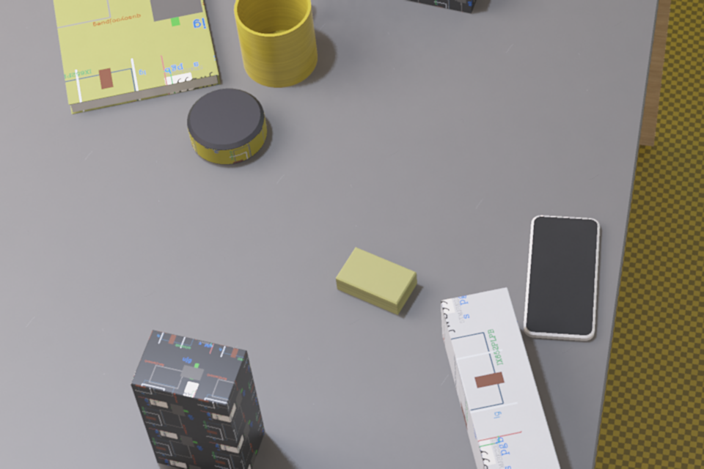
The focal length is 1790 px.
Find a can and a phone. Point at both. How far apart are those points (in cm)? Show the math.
Can: pixel (226, 126), depth ≈ 194.5 cm
Phone: pixel (562, 278), depth ≈ 183.7 cm
Offset across the image ≈ 38.6 cm
Depth offset = 194.5 - 183.7 = 10.8 cm
Total distance = √(offset across the image² + depth offset²) = √(38.6² + 10.8²) = 40.1 cm
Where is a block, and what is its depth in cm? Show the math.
Position in the image: (376, 281)
Edges: (343, 266), (409, 294)
Apparent size = √((409 - 343)² + (294 - 266)²) = 72 px
Actual size ≈ 7.4 cm
Distance = focal length × actual size / apparent size = 1790 × 7.4 / 72 = 184.0 cm
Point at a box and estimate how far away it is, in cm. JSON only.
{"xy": [198, 403], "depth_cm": 162.1}
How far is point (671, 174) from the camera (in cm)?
276.0
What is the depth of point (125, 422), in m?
1.786
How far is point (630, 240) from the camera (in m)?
2.696
